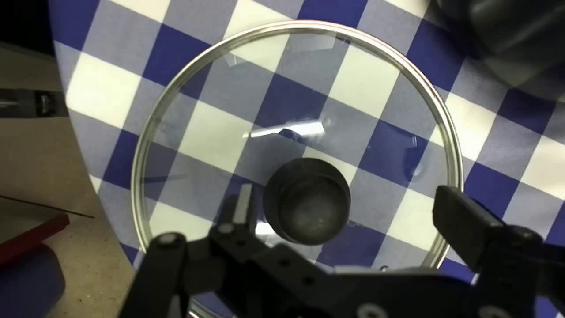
> Please report the distance between the lens and the spot at pixel x=267, y=126.
A. 10 inches
B. 5 inches
A.
> Is the spot at pixel x=207, y=217 set back farther from the camera than the spot at pixel x=156, y=294?
A. Yes
B. No
A.
> Tell me how far into the scene the spot at pixel x=171, y=123 sits, measured from the camera.
A. 57 inches
B. 31 inches
C. 17 inches
D. 9 inches
D.
> Using depth, how far is the spot at pixel x=172, y=306 from the spot at pixel x=207, y=217?
A. 7 inches
B. 4 inches
A.
> which is deeper the spot at pixel x=308, y=181 or the spot at pixel x=320, y=19
A. the spot at pixel x=320, y=19
B. the spot at pixel x=308, y=181
A.
> If I drew a straight line from the spot at pixel x=308, y=181 to the spot at pixel x=171, y=123, how long would it be?
A. 3 inches
B. 5 inches
C. 7 inches
B.
> What's the depth to the spot at pixel x=172, y=306?
A. 3 inches
B. 2 inches
C. 1 inch
D. 6 inches
A.
> Measure the straight-line distance from the spot at pixel x=156, y=294 to the spot at pixel x=320, y=19.
A. 8 inches
B. 12 inches
A.
